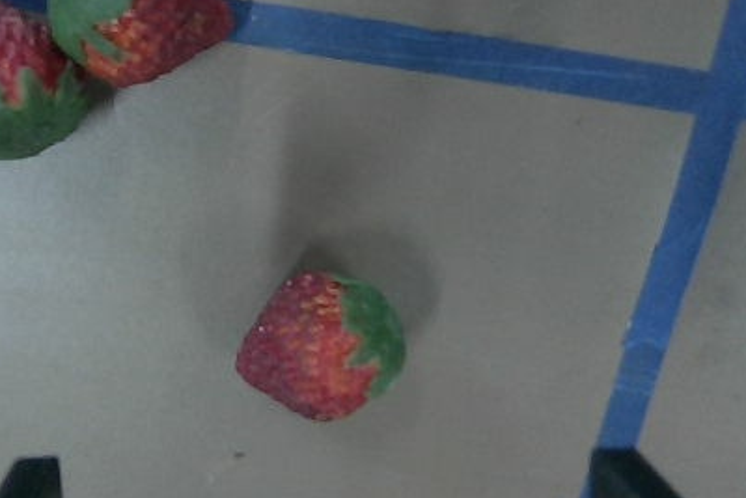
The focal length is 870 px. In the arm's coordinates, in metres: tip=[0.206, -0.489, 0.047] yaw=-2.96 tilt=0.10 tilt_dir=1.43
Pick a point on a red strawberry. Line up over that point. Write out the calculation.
Red strawberry: at (323, 345)
Spot straight below the gripper: (316, 412)
Gap right in the picture: about 0.002 m
Gap up in the picture: about 0.014 m
Picture right, in the arm's axes = (cos(yaw), sin(yaw)) = (cos(-2.96), sin(-2.96)) = (-0.984, -0.181)
Picture up, in the arm's axes = (-sin(yaw), cos(yaw)) = (0.181, -0.984)
Move = gap right * picture right + gap up * picture up = 0.002 * (-0.984, -0.181) + 0.014 * (0.181, -0.984) = (0.001, -0.014) m
Target = tip + move = (0.206, -0.489) + (0.001, -0.014) = (0.207, -0.503) m
Length of the move = sqrt(0.001^2 + (-0.014)^2) = 0.014 m
Lined up before the move (within 0.02 m)? 0.014 < 0.02, so yes
